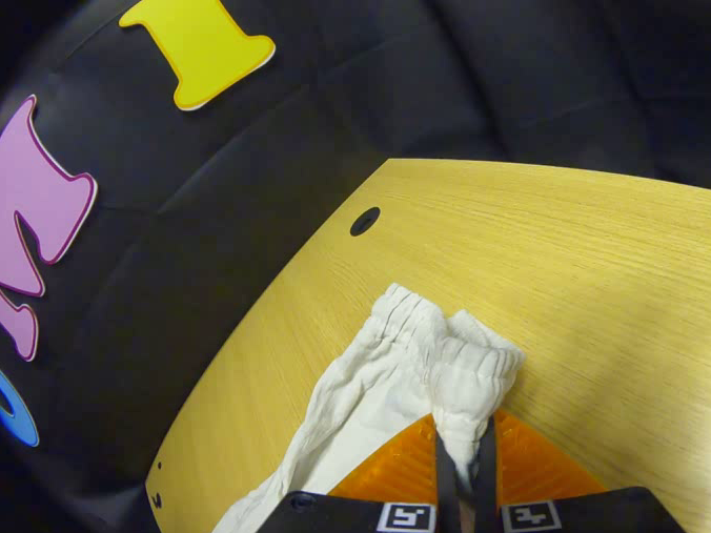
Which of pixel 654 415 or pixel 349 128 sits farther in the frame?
pixel 349 128

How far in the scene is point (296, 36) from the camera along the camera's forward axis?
44.4 centimetres

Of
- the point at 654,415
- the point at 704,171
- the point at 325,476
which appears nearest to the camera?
the point at 654,415

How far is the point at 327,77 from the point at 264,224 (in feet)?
0.998

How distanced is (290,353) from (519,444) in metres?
0.312

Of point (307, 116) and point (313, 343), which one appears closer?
point (313, 343)

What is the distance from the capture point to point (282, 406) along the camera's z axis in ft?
1.045

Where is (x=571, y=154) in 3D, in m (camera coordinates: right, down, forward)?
(0.375, -0.239, 0.483)

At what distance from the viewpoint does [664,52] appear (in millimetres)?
228

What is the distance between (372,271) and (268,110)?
35.2 cm

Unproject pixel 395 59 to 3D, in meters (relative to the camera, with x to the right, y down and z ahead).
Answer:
(0.044, -0.448, 0.531)

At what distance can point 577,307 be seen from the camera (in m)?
0.169

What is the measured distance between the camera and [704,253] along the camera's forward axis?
0.392 ft

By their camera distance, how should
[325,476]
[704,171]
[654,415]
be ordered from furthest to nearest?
[704,171]
[325,476]
[654,415]

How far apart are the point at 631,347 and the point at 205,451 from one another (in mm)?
512

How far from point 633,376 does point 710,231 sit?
0.413 ft

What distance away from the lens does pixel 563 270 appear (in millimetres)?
195

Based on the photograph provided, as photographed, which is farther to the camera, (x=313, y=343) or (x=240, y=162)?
(x=240, y=162)

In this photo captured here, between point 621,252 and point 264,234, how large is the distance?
51.1cm

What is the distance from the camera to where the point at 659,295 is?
0.131 meters

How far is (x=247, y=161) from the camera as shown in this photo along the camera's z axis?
19.68 inches

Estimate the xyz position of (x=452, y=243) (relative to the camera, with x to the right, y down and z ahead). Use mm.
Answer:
(90, -25, 303)

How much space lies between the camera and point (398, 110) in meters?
0.598
